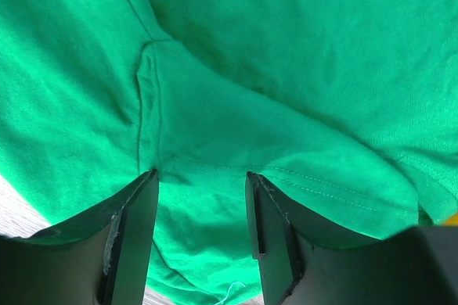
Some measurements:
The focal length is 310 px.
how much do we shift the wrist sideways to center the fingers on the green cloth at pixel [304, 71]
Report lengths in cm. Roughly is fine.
5cm right
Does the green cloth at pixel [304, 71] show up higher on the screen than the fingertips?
yes
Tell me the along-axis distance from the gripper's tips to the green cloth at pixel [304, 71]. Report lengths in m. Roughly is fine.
0.03m
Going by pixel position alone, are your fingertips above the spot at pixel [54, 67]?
no
